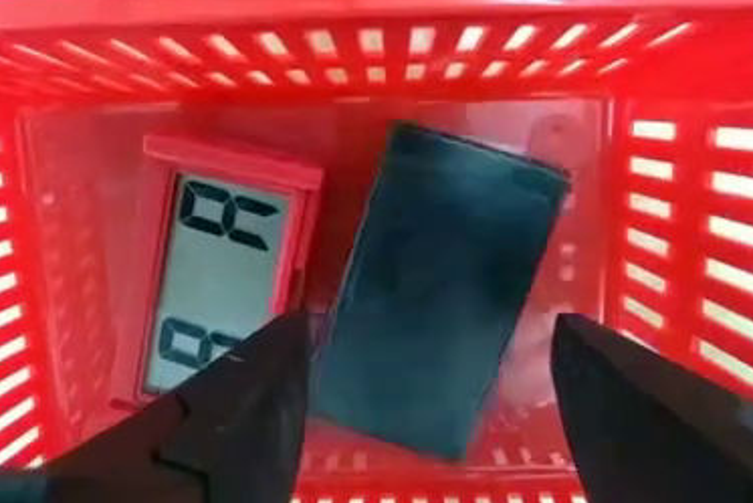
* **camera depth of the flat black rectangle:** 125 millimetres
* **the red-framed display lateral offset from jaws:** Left by 42 millimetres
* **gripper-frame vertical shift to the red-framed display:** Up by 2 millimetres
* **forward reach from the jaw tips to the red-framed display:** 23 millimetres
